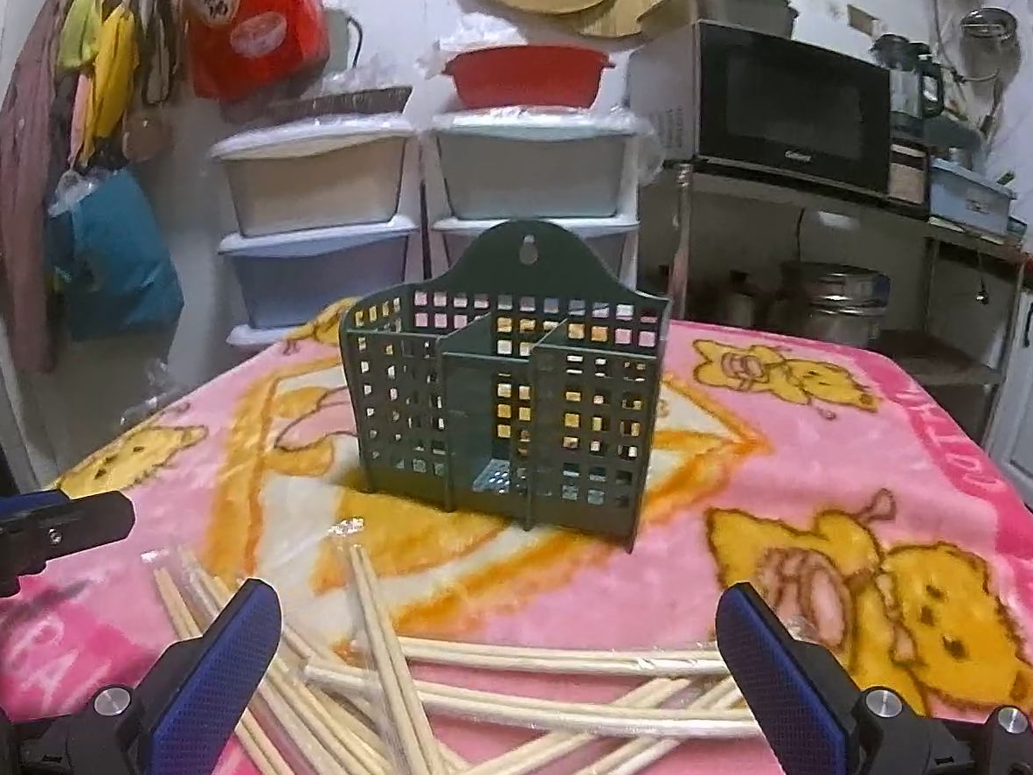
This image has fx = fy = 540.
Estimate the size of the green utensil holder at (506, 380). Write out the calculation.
True span: about 17.7 cm
Edges: (472, 509), (531, 220)
Apparent span = sqrt((531 - 472)^2 + (509 - 220)^2) = 295 px
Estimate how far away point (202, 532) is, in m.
0.298
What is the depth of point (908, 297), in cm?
130.0
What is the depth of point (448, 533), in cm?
29.8
